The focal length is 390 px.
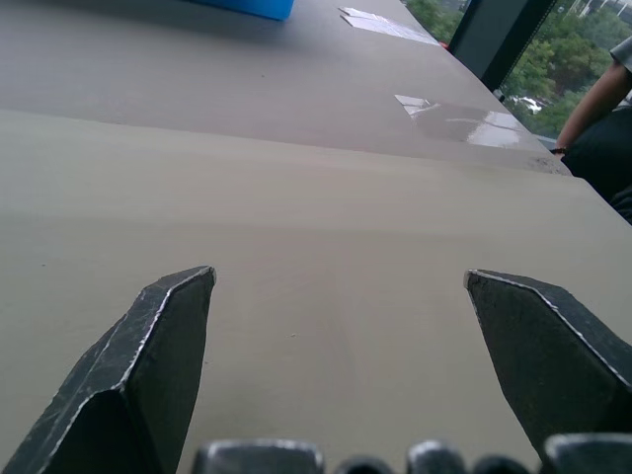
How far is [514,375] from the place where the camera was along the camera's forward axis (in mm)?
79

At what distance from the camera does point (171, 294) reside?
7.4cm

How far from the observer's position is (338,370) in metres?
0.109

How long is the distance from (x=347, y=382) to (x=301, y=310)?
0.025m

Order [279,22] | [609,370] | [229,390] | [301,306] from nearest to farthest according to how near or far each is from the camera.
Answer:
[609,370] → [229,390] → [301,306] → [279,22]

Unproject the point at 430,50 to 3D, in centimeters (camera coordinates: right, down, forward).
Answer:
(11.2, -17.6, 36.6)

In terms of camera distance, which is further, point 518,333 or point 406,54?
point 406,54

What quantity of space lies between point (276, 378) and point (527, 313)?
6.0 cm

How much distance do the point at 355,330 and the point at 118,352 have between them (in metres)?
0.076

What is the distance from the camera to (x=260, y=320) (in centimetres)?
11.1

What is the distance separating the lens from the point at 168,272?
0.112 metres

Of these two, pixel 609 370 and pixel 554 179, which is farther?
pixel 554 179

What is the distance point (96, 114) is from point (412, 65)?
252 millimetres

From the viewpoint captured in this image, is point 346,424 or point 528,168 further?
point 528,168

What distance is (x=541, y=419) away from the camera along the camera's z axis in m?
0.072

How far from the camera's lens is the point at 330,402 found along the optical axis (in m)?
0.101

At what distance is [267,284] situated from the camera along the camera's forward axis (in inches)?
4.85

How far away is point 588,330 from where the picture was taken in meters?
0.066

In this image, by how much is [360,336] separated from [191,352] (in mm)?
60

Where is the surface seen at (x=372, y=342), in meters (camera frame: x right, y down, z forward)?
(0.019, 0.032, 0.120)

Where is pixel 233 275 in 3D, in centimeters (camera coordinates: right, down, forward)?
(-2.4, 1.2, 12.1)

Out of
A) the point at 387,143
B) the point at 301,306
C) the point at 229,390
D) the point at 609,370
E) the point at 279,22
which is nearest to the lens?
the point at 609,370

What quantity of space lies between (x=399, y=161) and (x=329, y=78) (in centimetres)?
8.5
